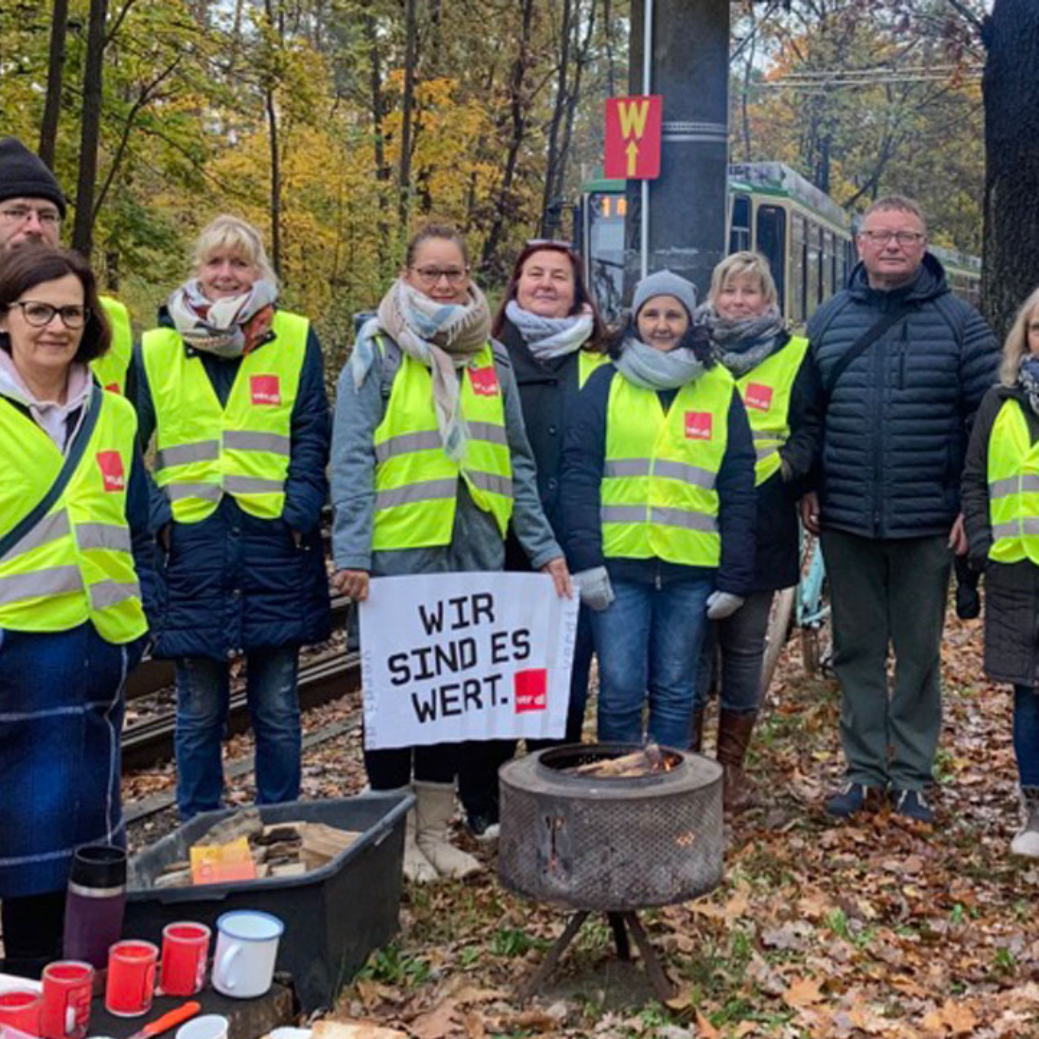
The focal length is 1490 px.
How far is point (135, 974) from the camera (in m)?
3.562
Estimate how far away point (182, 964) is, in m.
3.732
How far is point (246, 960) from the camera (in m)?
3.760
